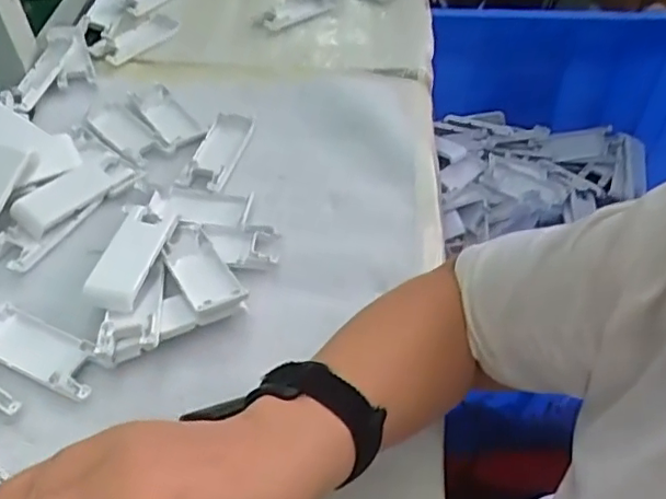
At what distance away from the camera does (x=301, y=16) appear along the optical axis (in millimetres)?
722

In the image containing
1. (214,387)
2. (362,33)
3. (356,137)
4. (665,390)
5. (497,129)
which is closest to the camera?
(665,390)

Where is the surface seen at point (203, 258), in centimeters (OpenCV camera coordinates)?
(-10.0, 0.7, 48.9)

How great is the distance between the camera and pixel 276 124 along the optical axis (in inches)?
23.75

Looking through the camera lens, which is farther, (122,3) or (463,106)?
(463,106)

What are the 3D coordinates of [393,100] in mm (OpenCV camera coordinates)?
(60, -147, 625)

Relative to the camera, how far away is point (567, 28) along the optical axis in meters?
0.78

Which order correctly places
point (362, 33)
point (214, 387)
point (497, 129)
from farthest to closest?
point (497, 129)
point (362, 33)
point (214, 387)

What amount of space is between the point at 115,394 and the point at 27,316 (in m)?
0.10

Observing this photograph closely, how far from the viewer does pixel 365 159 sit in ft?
1.94

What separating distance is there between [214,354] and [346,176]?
0.686ft

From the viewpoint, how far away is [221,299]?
0.44m

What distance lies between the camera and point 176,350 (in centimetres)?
44.3

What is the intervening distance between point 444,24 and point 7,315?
596mm

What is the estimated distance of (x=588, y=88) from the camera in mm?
883

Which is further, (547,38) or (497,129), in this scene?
(497,129)

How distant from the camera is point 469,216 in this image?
824 mm

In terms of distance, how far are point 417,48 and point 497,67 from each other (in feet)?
0.53

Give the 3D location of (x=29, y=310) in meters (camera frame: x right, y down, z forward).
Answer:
(-0.223, 0.045, 0.465)

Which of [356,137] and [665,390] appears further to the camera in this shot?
[356,137]

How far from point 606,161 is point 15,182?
749 millimetres

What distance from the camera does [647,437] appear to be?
0.26 m

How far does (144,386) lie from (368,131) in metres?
0.32
